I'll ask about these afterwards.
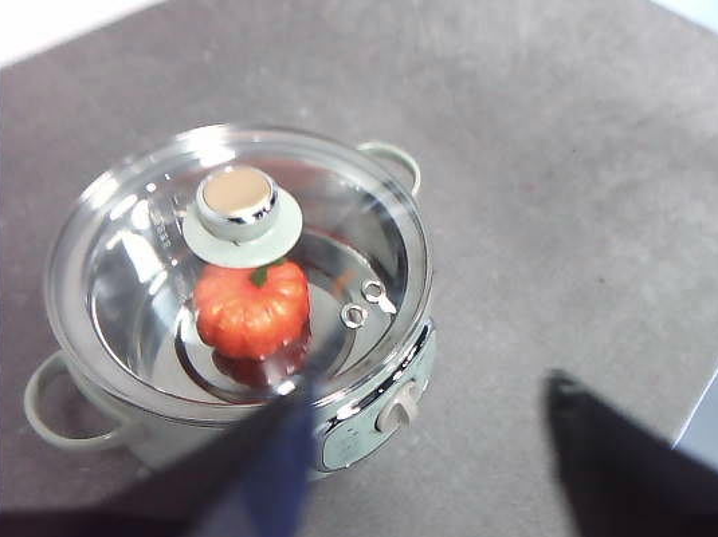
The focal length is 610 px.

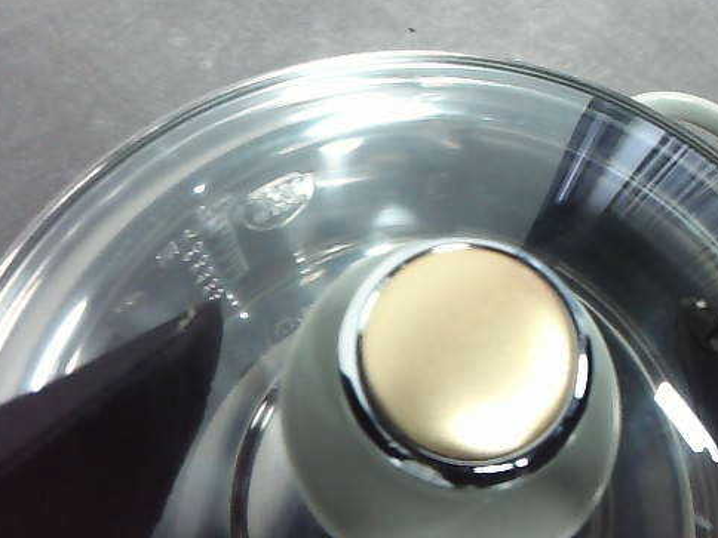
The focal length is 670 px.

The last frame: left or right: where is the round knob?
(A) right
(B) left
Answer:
A
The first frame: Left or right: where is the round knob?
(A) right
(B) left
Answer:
B
